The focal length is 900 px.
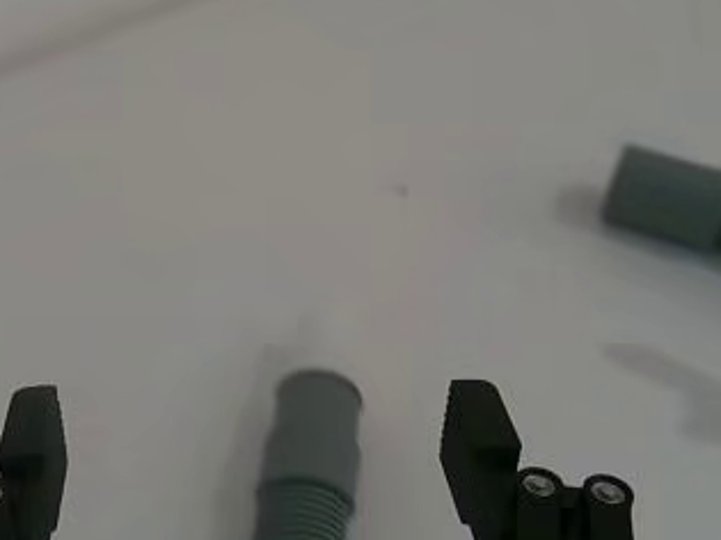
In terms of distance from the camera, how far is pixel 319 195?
1.173ft

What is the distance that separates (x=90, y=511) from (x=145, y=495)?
16mm

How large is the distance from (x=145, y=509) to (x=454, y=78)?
0.275 meters

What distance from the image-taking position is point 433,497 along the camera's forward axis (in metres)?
0.263

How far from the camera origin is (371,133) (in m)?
0.396

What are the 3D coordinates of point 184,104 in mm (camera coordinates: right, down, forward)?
(-77, -72, 388)

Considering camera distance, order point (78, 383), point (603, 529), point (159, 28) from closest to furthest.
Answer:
point (603, 529)
point (78, 383)
point (159, 28)

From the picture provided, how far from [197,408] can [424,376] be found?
0.075 meters

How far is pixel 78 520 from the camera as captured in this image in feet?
0.766

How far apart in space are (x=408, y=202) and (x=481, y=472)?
0.723 ft

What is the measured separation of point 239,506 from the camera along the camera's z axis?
0.246 metres

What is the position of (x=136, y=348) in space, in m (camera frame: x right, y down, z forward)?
(-0.072, 0.025, 0.282)

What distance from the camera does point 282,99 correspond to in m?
0.404

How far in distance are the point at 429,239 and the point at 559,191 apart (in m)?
0.070

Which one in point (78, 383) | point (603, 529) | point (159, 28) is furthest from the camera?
point (159, 28)

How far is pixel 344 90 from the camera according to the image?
0.419 m

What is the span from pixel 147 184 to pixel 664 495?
0.209m

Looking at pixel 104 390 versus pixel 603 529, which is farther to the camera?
pixel 104 390

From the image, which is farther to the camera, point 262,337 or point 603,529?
point 262,337

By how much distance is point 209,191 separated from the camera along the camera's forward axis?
34.8 centimetres

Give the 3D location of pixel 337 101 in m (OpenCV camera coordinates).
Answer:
(-0.011, -0.075, 0.410)

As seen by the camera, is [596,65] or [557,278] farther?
[596,65]

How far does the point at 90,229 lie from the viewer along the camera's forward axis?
31.9 centimetres
